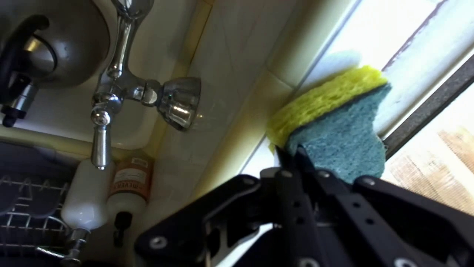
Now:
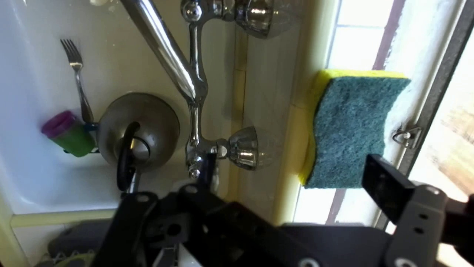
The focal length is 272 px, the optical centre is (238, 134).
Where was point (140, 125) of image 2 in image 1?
[50, 24]
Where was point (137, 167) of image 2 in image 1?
[33, 78]
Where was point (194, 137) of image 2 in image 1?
[116, 66]
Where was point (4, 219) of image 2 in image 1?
out of view
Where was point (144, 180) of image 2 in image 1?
[40, 99]
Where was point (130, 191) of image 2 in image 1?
[17, 107]
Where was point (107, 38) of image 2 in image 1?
out of view
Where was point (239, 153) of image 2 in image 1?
[172, 106]
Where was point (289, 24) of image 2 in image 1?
out of view
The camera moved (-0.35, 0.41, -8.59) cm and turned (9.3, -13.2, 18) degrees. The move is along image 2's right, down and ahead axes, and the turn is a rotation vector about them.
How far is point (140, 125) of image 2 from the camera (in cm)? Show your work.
Match in image 1: (50, 24)
Lens distortion: small
With the camera's turn undone = (50, 24) rotated by (-9.3, 13.2, -18) degrees = (121, 126)
Shift in x = 121 − 140 = -19 px
Pixels from centre = 121 − 238 = -117 px
Depth = (focal length × move right − pixels from centre × move ahead) ÷ shift = (272 × (-0.35) − (-117) × (-8.59)) ÷ (-19) = (-95.2 − 1005.03) ÷ (-19) = -1100.23 ÷ (-19) = 57.9 cm
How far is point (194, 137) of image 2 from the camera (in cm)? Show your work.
Match in image 1: (116, 66)
Lens distortion: small
With the camera's turn undone = (116, 66) rotated by (-9.3, 13.2, -18) degrees = (179, 142)
Shift in x = 179 − 194 = -15 px
Pixels from centre = 179 − 238 = -59 px
Depth = (focal length × move right − pixels from centre × move ahead) ÷ shift = (272 × (-0.35) − (-59) × (-8.59)) ÷ (-15) = (-95.2 − 506.81) ÷ (-15) = -602.01 ÷ (-15) = 40.1 cm
